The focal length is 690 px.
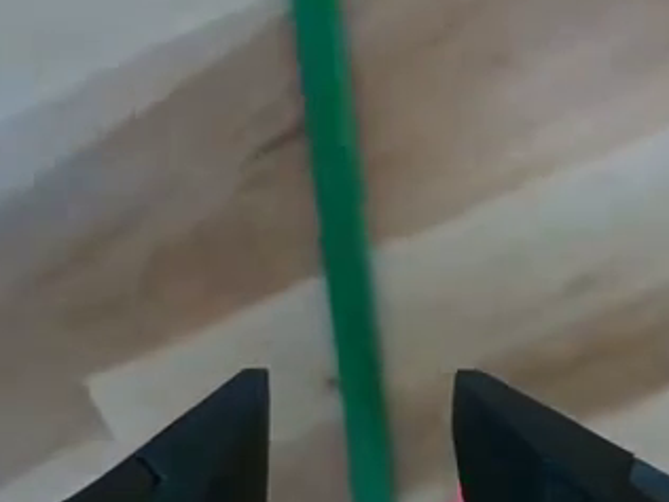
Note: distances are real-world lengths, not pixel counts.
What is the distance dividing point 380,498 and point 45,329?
68 millimetres

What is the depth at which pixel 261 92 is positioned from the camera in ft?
0.373

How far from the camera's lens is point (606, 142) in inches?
4.65

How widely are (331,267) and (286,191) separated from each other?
0.59 inches

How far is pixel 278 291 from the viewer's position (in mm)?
119

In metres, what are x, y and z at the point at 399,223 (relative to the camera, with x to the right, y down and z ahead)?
(0.011, -0.005, 0.118)

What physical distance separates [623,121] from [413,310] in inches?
1.86

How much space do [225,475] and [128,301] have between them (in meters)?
0.056

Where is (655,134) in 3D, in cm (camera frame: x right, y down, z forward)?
(5.4, -2.0, 11.8)

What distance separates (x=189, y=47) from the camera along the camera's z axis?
0.367 feet

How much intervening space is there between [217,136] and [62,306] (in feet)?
0.131

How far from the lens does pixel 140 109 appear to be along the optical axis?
0.113 meters

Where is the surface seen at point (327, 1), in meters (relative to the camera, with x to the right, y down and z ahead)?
(-0.001, -0.040, 0.111)

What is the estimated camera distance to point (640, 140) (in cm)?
11.8

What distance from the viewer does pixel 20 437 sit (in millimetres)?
120

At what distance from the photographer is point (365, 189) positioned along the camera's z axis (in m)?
0.117

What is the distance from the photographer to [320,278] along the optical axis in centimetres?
11.9

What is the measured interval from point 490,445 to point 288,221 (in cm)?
5.0
